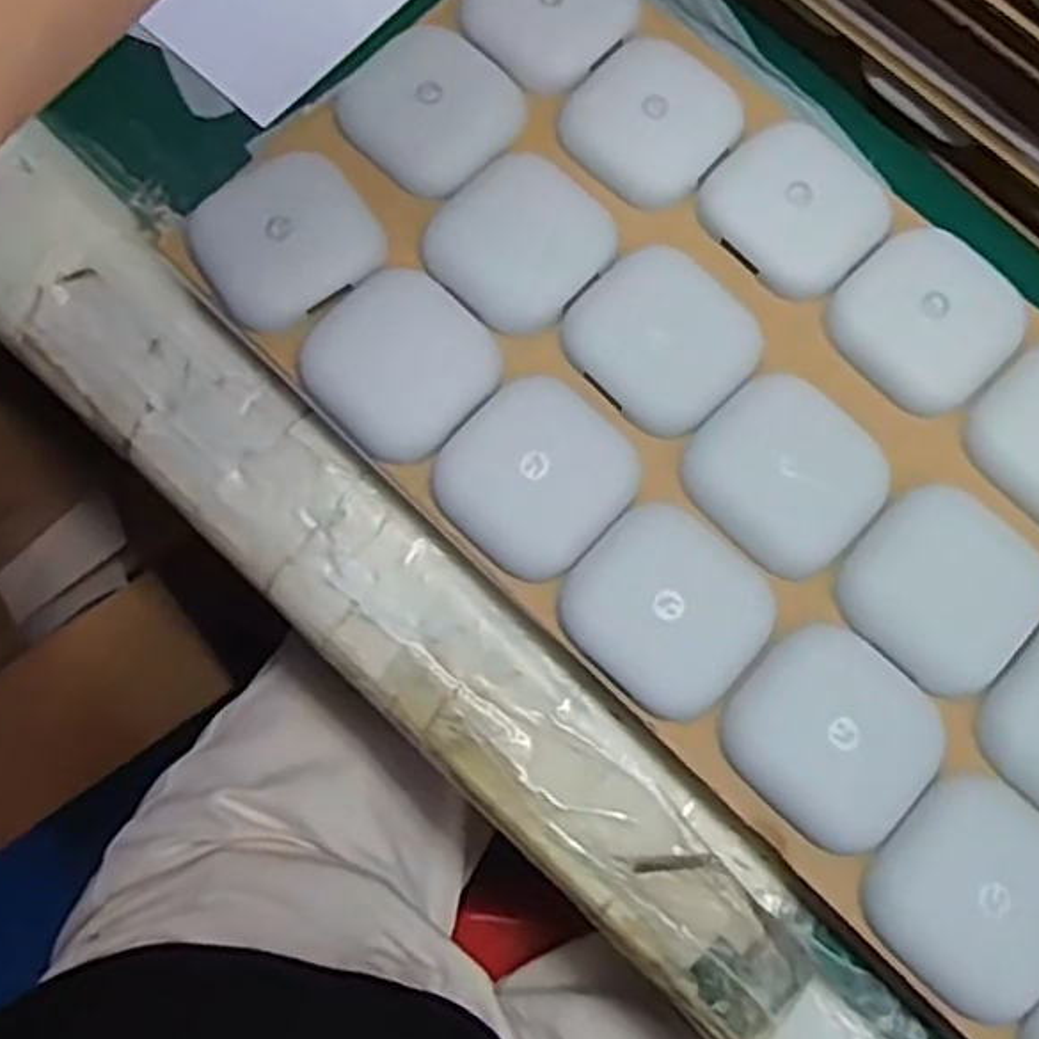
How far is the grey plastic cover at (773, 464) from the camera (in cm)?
36.5
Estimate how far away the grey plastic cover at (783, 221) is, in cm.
39.8
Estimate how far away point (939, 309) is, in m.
0.378
